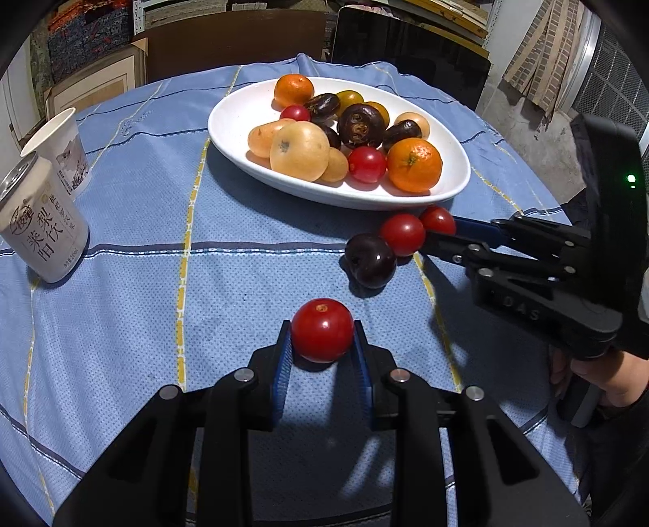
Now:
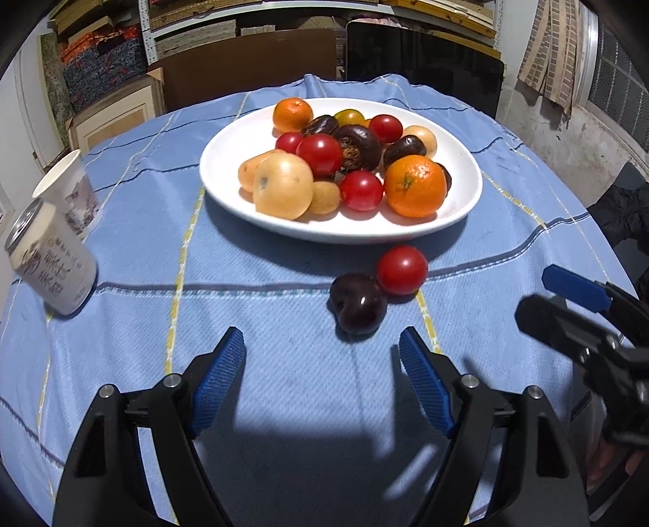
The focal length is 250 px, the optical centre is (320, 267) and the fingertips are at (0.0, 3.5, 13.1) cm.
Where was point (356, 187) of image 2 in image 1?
[363, 160]
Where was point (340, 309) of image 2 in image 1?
[355, 265]
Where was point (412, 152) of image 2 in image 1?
[411, 135]
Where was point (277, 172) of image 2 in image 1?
[300, 137]
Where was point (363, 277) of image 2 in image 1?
[376, 237]
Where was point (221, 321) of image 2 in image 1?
[235, 278]
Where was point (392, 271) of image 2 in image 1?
[396, 235]
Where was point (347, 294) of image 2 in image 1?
[364, 251]
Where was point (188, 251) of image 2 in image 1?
[195, 211]
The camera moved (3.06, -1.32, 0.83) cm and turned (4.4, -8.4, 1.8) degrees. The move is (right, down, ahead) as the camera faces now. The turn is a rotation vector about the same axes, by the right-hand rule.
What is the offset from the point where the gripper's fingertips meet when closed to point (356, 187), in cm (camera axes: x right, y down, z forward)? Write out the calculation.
Match in image 1: (363, 160)
Lens distortion: small
Without the rotation = (363, 160) rotated by (-4.4, 8.4, -1.8) degrees = (397, 177)
Disparity in x = 397 - 356 = 41 px
Pixels from centre = 397 - 320 = 77 px
Depth = (focal length · move right - pixels from centre · move ahead) / disparity = (250 · 3.06 - 77 · 0.83) / 41 = (765 - 63.91) / 41 = 701.09 / 41 = 17.1 cm
Right of the camera ≈ 2.6 cm
Down from the camera ≈ -5.7 cm
From the fingertips = (right, down, depth) - fingertips = (2.6, -5.7, 17.1) - (0.0, 3.5, 13.1) = (2.6, -9.2, 4.0) cm
Between the fingers? no
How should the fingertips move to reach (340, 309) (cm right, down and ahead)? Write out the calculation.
Match in image 1: (355, 265)
Lens distortion: small
Without the rotation = (355, 265) rotated by (-4.4, 8.4, -1.8) degrees = (394, 283)
Disparity in x = 394 - 340 = 54 px
Pixels from centre = 394 - 320 = 74 px
Depth = (focal length · move right - pixels from centre · move ahead) / disparity = (250 · 3.06 - 74 · 0.83) / 54 = (765 - 61.42) / 54 = 703.58 / 54 = 13.0 cm
Right of the camera = (x - centre x) · depth / focal length = (340 - 320) · 13.0 / 250 = 1.0 cm
Down from the camera = (y - centre y) · depth / focal length = (309 - 267) · 13.0 / 250 = 2.2 cm
From the fingertips = (right, down, depth) - fingertips = (1.0, 2.2, 13.0) - (0.0, 3.5, 13.1) = (1.0, -1.3, -0.1) cm
Between the fingers? maybe
